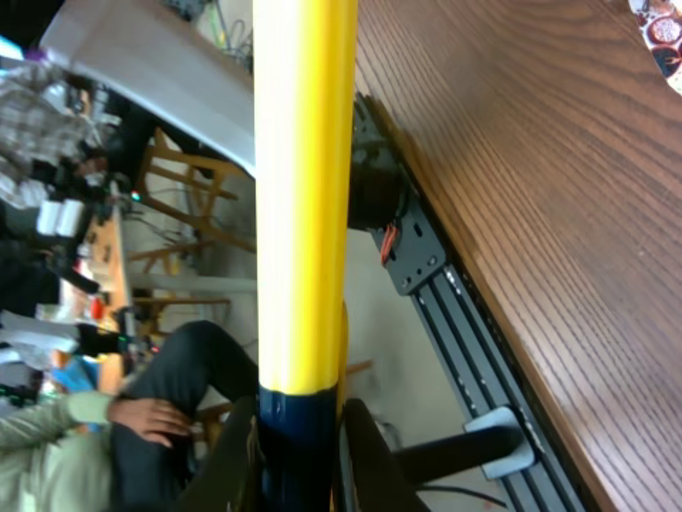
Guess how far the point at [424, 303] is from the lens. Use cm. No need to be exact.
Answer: 45 centimetres
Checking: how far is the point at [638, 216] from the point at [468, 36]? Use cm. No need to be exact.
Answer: 25 centimetres
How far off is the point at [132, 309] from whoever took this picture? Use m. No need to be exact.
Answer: 1.36 metres
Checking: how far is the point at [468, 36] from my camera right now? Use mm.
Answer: 467 millimetres
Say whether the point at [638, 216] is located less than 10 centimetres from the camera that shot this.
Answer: no
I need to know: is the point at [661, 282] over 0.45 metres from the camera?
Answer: no
